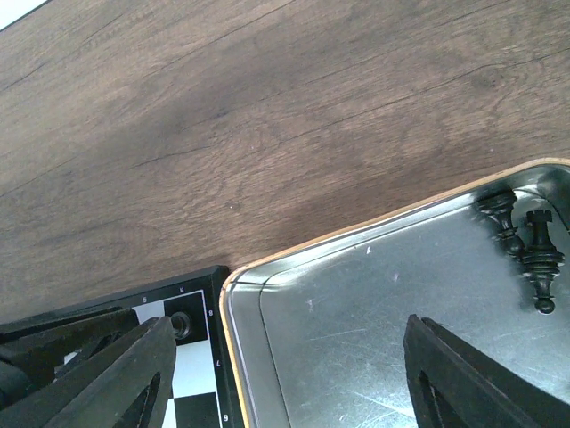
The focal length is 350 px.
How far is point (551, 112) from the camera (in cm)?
20.1
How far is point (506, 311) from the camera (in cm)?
18.5
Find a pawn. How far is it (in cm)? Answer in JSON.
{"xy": [543, 259], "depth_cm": 17.2}
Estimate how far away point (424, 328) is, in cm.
8.5
